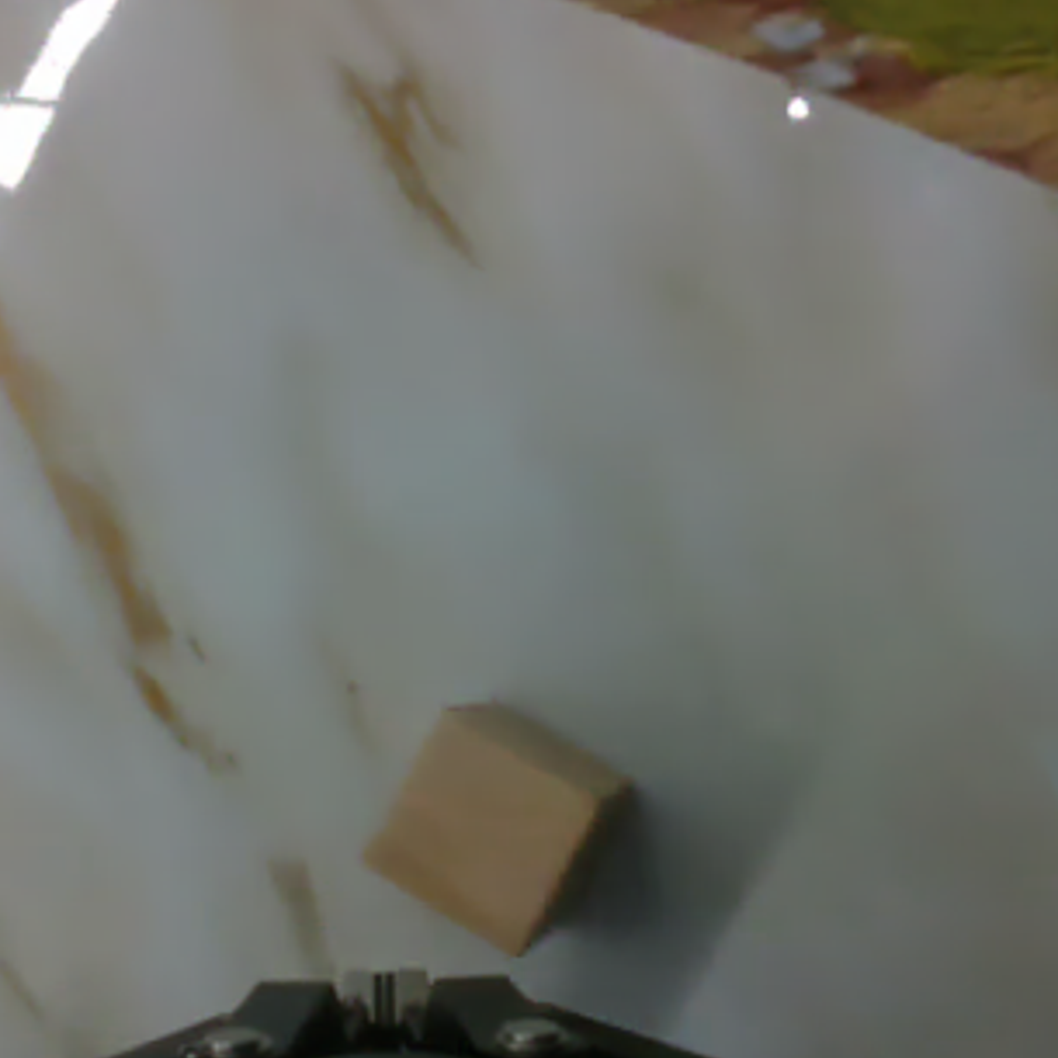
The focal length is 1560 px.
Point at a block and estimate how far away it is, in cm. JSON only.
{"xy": [511, 796], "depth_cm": 25.4}
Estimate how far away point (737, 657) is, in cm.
27.4
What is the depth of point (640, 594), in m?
0.279
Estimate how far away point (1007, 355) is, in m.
0.263
